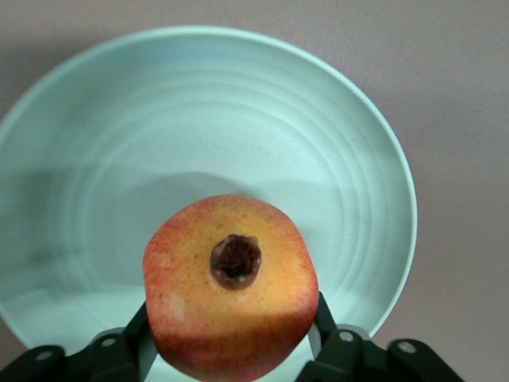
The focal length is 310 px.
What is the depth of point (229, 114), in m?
0.16
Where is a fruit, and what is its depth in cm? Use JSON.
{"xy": [232, 282], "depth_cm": 10.4}
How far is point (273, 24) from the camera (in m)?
0.15
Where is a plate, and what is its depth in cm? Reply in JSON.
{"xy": [161, 119], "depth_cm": 15.6}
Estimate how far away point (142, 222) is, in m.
0.17
